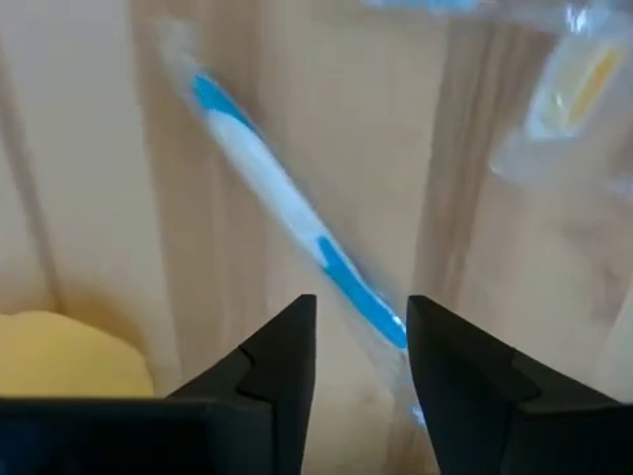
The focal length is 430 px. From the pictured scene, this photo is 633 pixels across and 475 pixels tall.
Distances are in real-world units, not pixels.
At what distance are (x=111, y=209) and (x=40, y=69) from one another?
1.74 inches

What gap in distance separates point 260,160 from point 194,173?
2.2 centimetres

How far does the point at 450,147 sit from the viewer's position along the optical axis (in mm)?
133

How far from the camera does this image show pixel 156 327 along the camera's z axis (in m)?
0.162

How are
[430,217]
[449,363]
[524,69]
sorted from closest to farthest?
[449,363] → [524,69] → [430,217]

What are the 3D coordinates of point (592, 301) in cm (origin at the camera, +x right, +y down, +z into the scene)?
(10.6, 2.5, 16.2)

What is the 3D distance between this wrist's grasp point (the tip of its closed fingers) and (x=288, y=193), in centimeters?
4.8

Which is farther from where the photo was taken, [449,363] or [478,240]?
[478,240]

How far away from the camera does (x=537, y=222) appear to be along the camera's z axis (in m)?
0.146

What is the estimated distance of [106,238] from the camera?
0.145 metres

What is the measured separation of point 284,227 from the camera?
144 mm

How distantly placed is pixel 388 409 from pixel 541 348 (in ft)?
0.224

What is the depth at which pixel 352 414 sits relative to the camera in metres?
0.185

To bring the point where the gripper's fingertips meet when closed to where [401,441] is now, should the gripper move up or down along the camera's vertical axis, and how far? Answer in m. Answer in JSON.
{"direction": "down", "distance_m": 0.074}

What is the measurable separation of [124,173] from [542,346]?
0.554ft

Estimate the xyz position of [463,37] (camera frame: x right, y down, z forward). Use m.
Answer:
(0.041, -0.056, 0.119)

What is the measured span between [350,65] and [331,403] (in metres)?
0.134

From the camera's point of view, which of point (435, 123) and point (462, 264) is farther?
point (462, 264)

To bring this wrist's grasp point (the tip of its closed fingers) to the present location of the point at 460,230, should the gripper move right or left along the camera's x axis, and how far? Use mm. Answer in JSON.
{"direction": "right", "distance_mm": 38}

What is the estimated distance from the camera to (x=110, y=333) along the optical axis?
16.3 centimetres

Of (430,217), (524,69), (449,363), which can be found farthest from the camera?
(430,217)

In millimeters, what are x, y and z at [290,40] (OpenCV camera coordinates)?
(-7, -55, 119)

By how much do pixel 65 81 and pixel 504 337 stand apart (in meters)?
0.175

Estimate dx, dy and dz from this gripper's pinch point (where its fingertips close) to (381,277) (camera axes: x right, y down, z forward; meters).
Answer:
(0.012, -0.004, 0.045)

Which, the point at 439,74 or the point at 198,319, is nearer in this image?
the point at 439,74

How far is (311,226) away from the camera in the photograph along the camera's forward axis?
0.143 m

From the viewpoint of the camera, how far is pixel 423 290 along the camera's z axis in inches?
6.19
